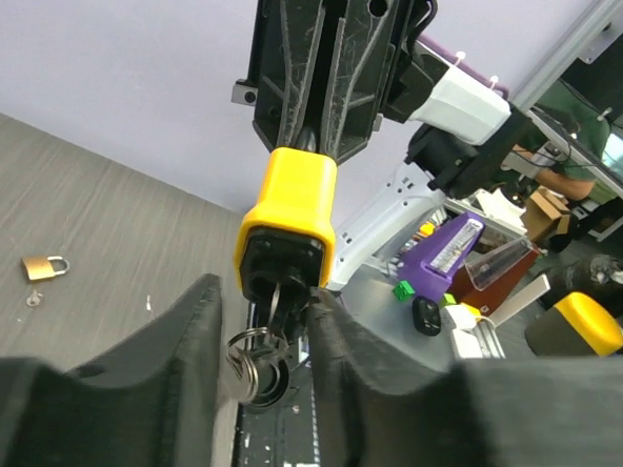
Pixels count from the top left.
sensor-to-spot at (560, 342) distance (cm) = 267.9
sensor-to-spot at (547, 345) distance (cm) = 272.5
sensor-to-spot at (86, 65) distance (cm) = 74.2
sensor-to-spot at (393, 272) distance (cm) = 101.9
